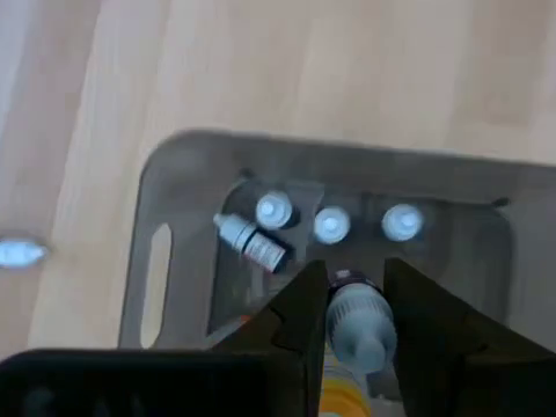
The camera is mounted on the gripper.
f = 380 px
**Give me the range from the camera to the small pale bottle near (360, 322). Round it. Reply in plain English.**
About 8 centimetres.

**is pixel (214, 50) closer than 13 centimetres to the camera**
no

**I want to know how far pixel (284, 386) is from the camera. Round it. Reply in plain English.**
I'd estimate 4 centimetres.

